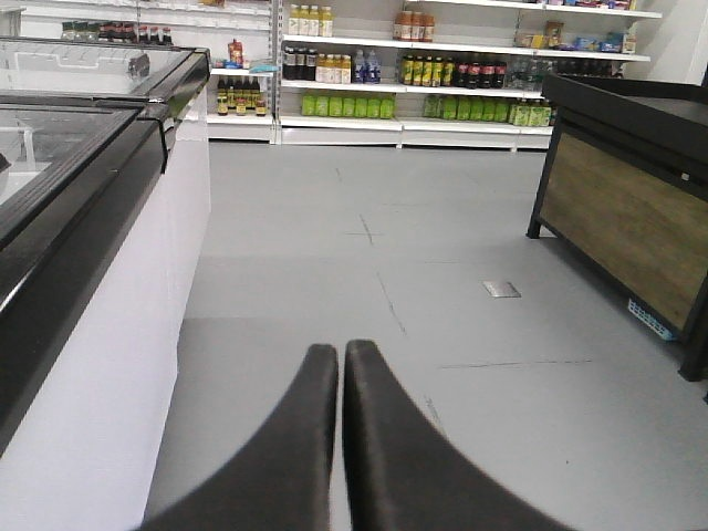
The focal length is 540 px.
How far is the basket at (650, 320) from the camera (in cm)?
200.8
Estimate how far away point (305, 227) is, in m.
2.590
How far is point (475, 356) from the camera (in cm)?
173.6
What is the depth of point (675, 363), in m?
1.779
